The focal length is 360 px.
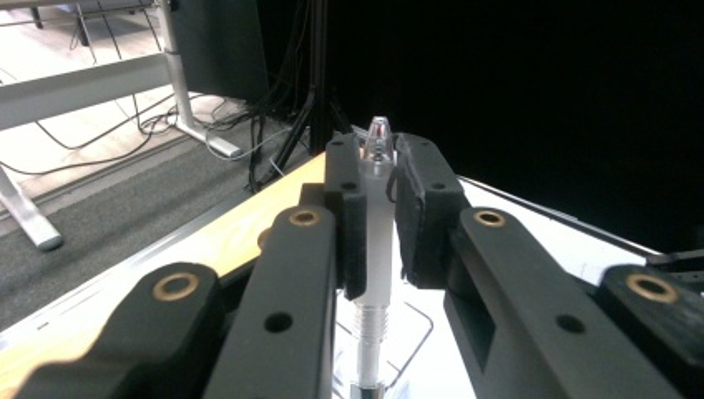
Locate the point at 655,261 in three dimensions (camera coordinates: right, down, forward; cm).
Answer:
(28.0, 5.7, 33.1)

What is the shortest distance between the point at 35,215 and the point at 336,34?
46.77 inches

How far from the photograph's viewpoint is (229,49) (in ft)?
5.148

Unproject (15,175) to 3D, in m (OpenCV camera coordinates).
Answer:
(-1.295, -0.094, 1.378)

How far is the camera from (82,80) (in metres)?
1.298

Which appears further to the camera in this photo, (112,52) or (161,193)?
(112,52)

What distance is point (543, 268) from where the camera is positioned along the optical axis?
0.065 metres

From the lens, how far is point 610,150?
40.33 inches

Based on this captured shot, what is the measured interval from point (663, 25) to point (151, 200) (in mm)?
1627

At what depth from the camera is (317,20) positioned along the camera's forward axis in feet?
4.039

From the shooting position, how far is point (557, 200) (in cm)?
116.4

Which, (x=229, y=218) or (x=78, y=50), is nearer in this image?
(x=229, y=218)

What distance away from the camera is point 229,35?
60.19 inches

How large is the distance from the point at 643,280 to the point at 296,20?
1.546 m

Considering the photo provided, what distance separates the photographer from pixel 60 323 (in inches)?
13.12

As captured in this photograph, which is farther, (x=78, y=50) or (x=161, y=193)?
(x=78, y=50)

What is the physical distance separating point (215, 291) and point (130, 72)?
5.467 feet
